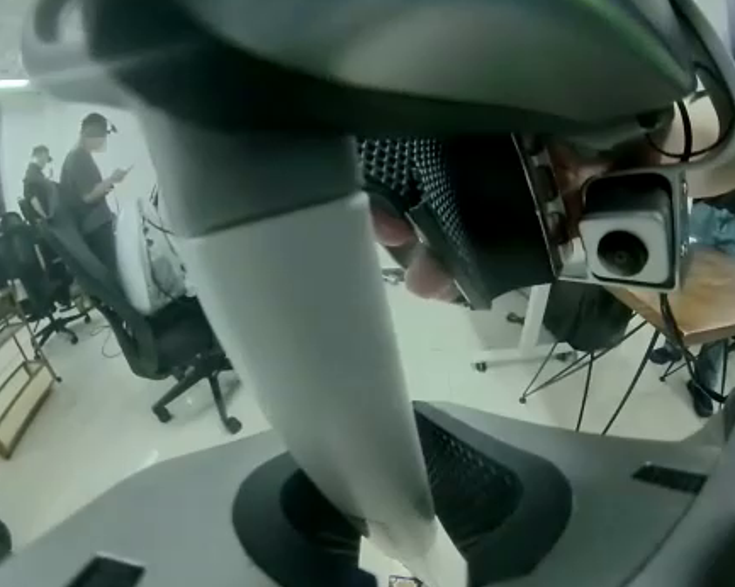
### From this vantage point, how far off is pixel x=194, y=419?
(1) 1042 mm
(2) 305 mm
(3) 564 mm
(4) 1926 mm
(1) 1042 mm

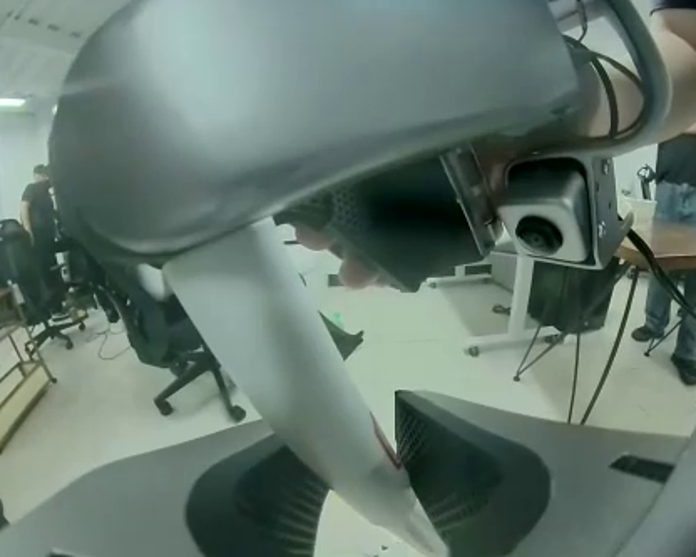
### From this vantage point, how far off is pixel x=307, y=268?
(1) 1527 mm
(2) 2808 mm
(1) 1527 mm

